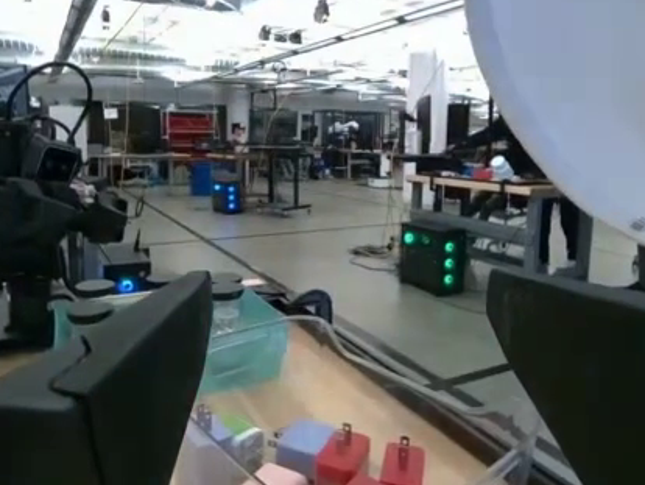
* **the red plug-shaped block at (402,467) side relative to gripper (left/right):** Right
* **in-hand camera vertical offset from the tool axis to the red plug-shaped block at (402,467):** Down 23.2cm
* **the red plug-shaped block at (402,467) along-axis offset from the gripper tips:** 16.3cm
